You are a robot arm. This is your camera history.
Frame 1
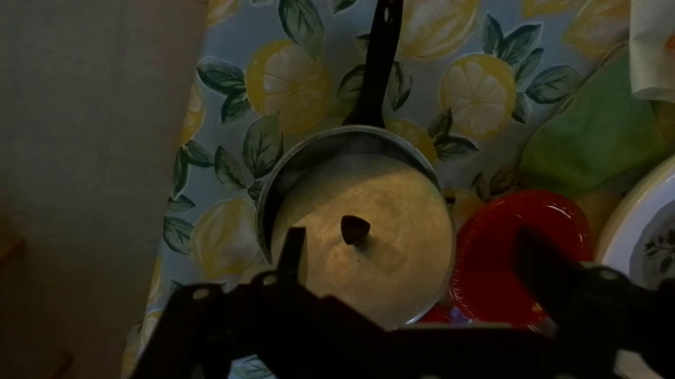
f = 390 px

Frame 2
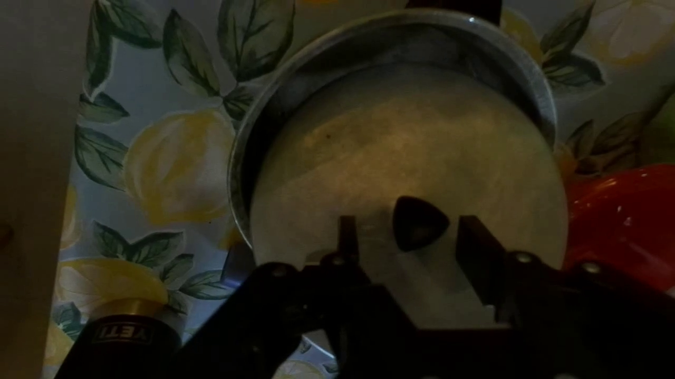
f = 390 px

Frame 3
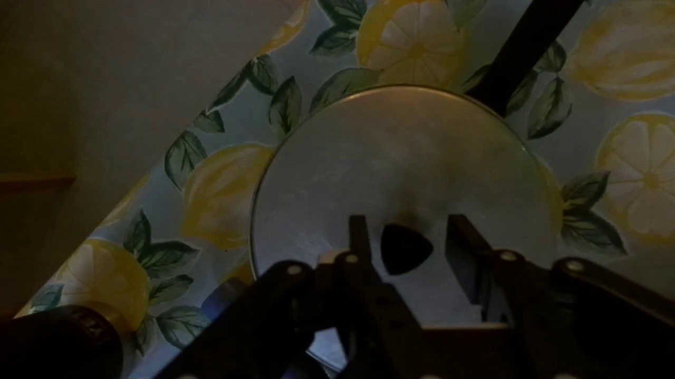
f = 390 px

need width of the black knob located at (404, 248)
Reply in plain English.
The estimated width of the black knob located at (404, 248) is 23 mm.
